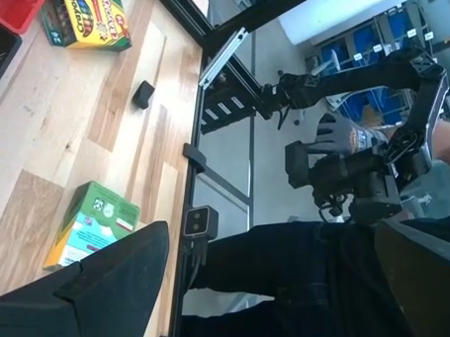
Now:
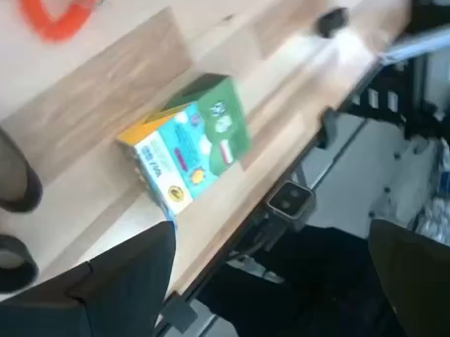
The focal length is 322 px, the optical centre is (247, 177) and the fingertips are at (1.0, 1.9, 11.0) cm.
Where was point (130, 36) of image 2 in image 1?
[9, 203]
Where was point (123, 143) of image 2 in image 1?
[50, 266]
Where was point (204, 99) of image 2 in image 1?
[84, 205]
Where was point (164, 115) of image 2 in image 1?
[65, 232]
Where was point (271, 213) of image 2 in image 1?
[193, 239]
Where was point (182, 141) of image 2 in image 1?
[88, 239]
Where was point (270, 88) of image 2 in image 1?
[130, 163]
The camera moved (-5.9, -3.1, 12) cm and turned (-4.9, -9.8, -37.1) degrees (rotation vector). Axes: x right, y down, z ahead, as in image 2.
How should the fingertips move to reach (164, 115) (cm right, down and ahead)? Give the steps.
Match in image 1: (65, 232)
Lens distortion: small, but the point shifts too little to triangulate reliably
Depth ≈ 23.3 cm
Right of the camera = (x - centre x) · depth / focal length = (164 - 247) · 23.3 / 322 = -6.0 cm
Down from the camera = (y - centre y) · depth / focal length = (115 - 177) · 23.3 / 322 = -4.5 cm
Offset = (right, down, depth) - fingertips = (-6.0, -4.5, 23.3) - (1.0, 1.9, 11.0) = (-7.0, -6.4, 12.3) cm
If I closed now, would that point be between the fingertips? no
